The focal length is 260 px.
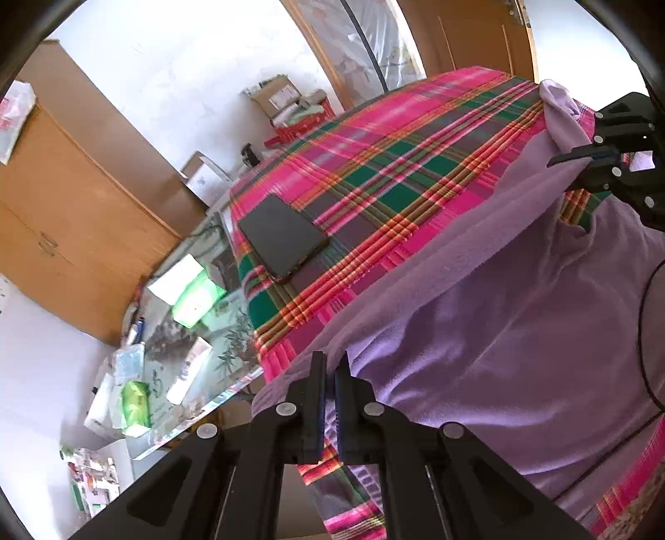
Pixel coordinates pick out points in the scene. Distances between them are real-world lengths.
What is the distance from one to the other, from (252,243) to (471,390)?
30.1 cm

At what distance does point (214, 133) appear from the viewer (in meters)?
1.052

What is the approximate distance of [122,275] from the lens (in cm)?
83.2

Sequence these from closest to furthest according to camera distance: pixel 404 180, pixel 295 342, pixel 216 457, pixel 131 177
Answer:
pixel 216 457
pixel 295 342
pixel 404 180
pixel 131 177

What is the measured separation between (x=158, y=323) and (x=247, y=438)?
0.734 metres

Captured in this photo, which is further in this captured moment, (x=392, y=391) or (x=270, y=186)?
(x=270, y=186)

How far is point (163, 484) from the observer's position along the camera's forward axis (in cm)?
4.4

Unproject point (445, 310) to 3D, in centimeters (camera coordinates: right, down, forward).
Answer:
(8.6, 1.1, 17.8)

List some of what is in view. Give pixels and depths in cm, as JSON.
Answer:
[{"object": "purple trousers", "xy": [498, 332], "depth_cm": 16.1}]

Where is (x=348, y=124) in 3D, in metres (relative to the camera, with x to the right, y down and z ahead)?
(0.037, -0.332, 0.416)

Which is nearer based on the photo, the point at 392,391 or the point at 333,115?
the point at 392,391

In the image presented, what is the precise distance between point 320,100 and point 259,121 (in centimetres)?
36.2

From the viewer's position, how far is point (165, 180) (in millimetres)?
934

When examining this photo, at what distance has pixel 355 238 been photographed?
0.879 feet

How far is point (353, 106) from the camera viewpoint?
1197 mm

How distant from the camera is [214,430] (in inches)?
2.56

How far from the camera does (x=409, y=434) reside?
2.51 inches

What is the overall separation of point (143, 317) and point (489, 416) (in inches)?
35.29
